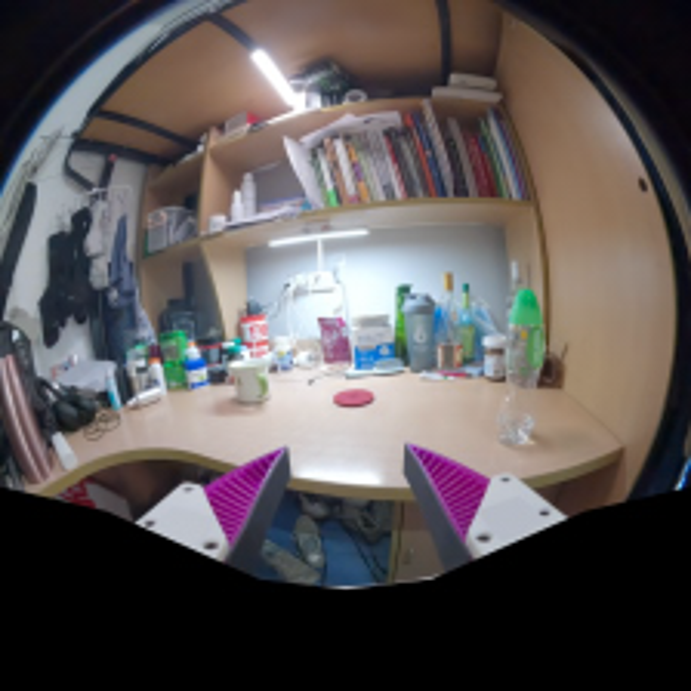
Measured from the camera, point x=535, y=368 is 0.305 metres away.
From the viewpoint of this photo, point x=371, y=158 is 0.615 metres away.
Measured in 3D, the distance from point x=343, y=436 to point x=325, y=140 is 0.758 metres.
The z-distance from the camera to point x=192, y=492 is 0.089 metres.
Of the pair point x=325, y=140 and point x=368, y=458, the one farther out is point x=325, y=140.
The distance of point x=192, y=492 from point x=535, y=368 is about 0.394 metres.
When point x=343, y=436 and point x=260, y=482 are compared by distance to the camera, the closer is point x=260, y=482.
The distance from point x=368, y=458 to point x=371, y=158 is 0.722 metres.
